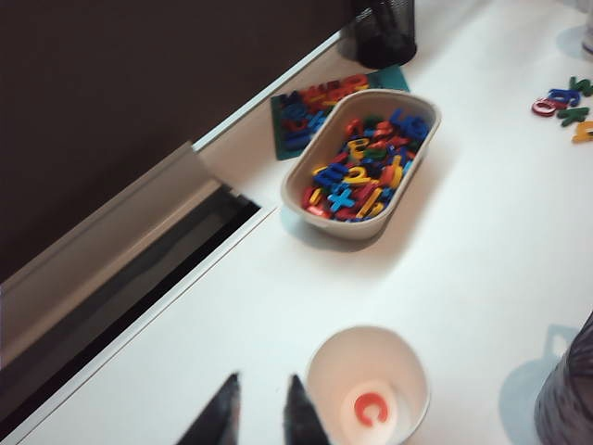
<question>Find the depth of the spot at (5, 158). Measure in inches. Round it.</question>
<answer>15 in.</answer>
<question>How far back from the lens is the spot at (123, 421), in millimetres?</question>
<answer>348 mm.</answer>
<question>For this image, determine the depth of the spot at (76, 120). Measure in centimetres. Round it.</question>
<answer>40 cm.</answer>
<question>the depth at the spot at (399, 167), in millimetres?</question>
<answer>412 mm.</answer>
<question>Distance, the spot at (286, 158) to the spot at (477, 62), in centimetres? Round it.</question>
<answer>27 cm.</answer>
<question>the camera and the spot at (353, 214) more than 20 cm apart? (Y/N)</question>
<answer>Y.</answer>
